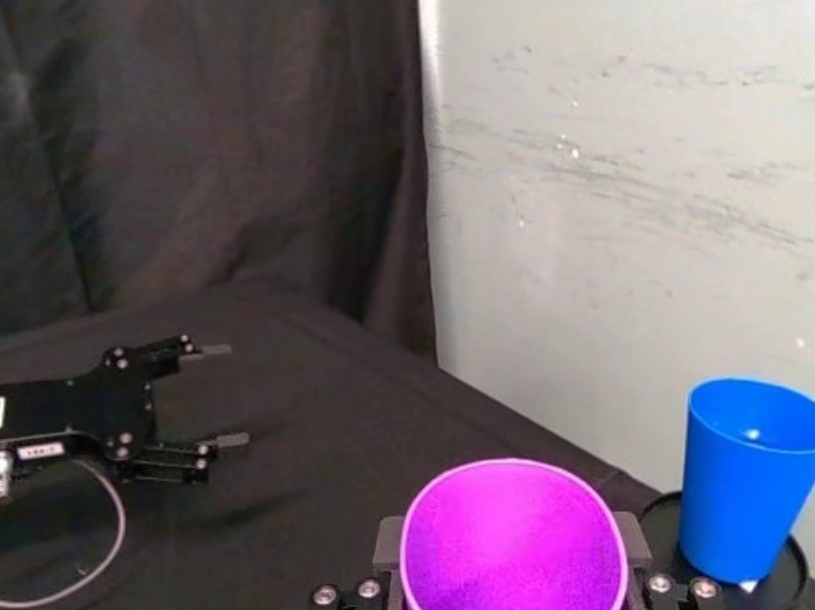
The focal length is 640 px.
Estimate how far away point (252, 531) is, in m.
0.450
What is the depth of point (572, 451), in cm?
54.6
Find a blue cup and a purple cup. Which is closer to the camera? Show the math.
Blue cup: pixel (765, 468), depth ≈ 26.0 cm
Purple cup: pixel (512, 557), depth ≈ 16.9 cm
Compare the depths: 16.9 < 26.0
Closer to the camera: purple cup
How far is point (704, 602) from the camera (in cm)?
13.5
